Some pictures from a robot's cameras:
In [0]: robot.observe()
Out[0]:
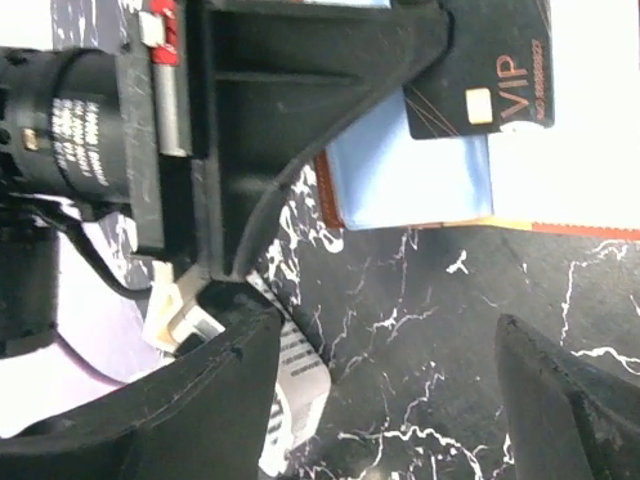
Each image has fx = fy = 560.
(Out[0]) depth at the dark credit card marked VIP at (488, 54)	7.3 in
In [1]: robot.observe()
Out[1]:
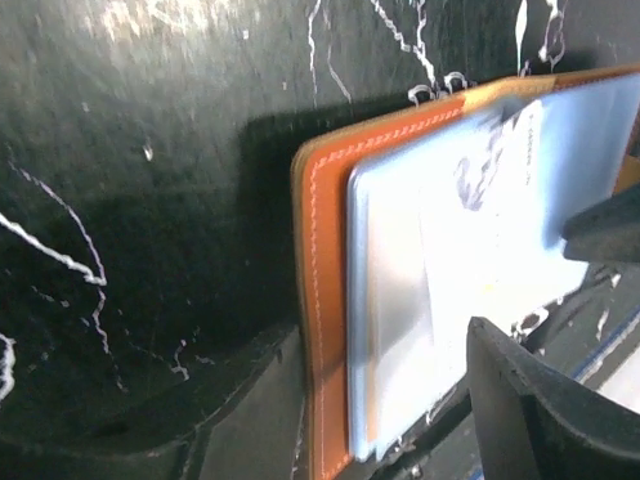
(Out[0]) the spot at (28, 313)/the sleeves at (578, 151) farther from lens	the spot at (28, 313)
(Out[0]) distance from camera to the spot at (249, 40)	7.7 in
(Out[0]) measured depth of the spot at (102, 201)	8.9 in
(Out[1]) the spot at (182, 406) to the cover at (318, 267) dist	1.9 in
